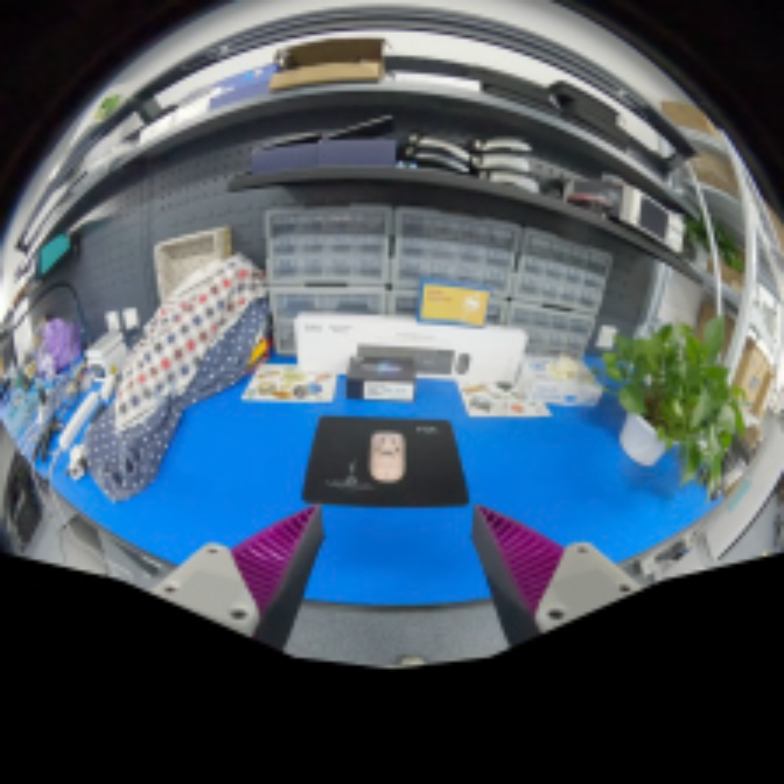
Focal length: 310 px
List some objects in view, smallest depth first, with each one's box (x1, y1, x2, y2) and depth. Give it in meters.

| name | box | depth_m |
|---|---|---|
| black mouse pad | [304, 416, 469, 508] | 0.504 |
| pink computer mouse | [371, 430, 406, 483] | 0.531 |
| polka dot cloth | [116, 256, 266, 430] | 0.583 |
| clear plastic container | [392, 206, 522, 298] | 0.618 |
| clear plastic container | [266, 206, 392, 287] | 0.619 |
| yellow box | [416, 280, 490, 326] | 0.626 |
| small black box | [346, 357, 416, 402] | 0.639 |
| clear plastic container | [511, 228, 612, 315] | 0.639 |
| cardboard box | [294, 312, 528, 385] | 0.682 |
| illustrated paper card | [242, 364, 336, 402] | 0.687 |
| clear plastic container | [270, 287, 388, 357] | 0.693 |
| clear plastic container | [388, 290, 508, 326] | 0.697 |
| illustrated paper card | [462, 382, 550, 416] | 0.701 |
| clear plastic container | [508, 301, 595, 360] | 0.739 |

